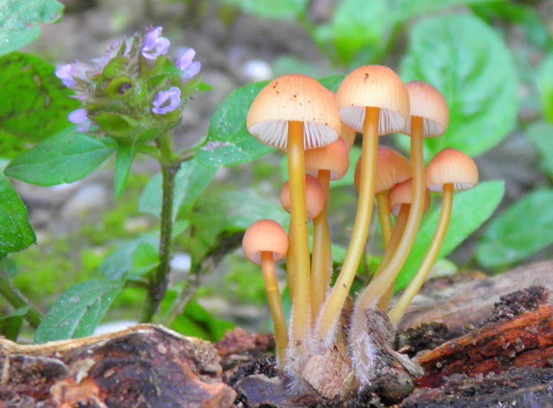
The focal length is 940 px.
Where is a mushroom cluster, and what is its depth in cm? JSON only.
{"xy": [375, 180], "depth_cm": 18.4}
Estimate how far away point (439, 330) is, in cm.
19.3
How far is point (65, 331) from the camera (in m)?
0.19
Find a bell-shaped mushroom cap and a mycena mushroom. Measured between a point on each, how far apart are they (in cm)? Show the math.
Bell-shaped mushroom cap: pixel (294, 109), depth ≈ 16.9 cm
Mycena mushroom: pixel (294, 134), depth ≈ 17.8 cm
Gap across the image ≈ 0.4 cm
Depth gap = 17.8 - 16.9 = 0.9 cm
Distance = sqrt(gap across the image^2 + depth gap^2) = sqrt(0.4^2 + 0.9^2) = 1.0 cm
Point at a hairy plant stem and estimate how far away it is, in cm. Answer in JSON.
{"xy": [164, 231], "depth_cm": 21.0}
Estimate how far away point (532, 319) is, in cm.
17.7
